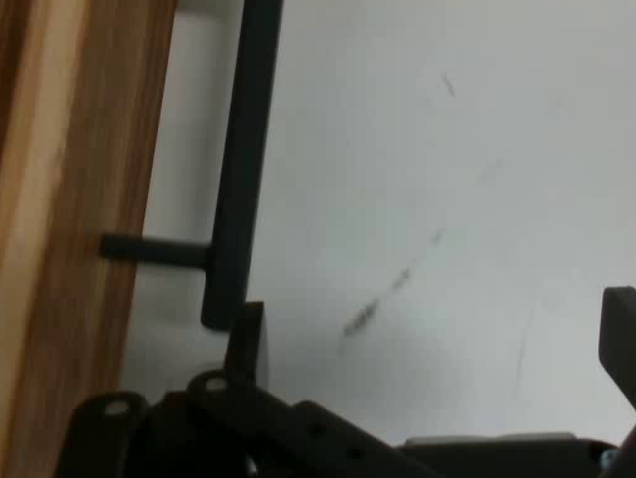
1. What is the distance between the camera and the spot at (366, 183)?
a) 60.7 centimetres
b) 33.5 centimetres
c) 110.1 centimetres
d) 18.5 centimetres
b)
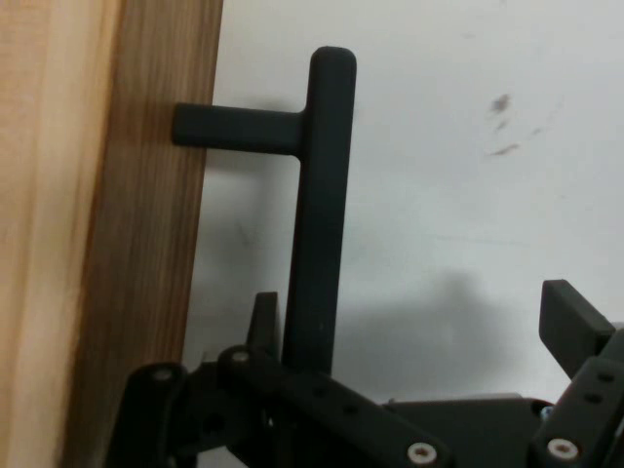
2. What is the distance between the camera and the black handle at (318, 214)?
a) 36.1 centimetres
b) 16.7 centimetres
b)
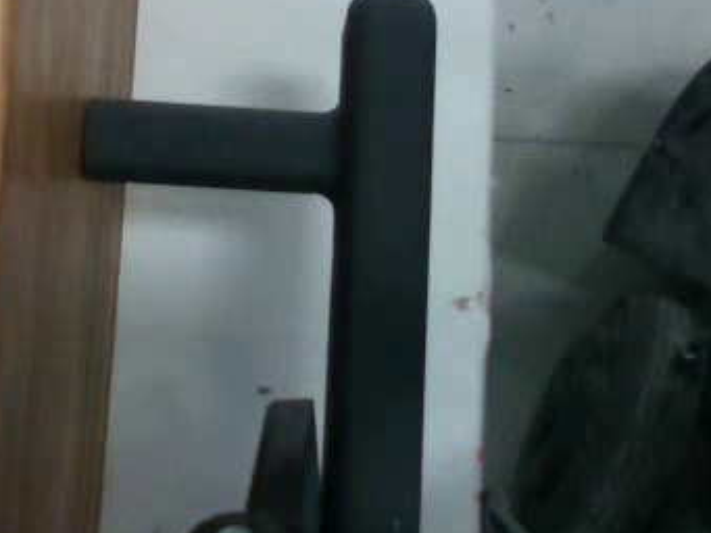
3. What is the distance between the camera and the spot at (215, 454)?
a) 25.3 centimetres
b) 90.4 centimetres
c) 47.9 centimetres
a)
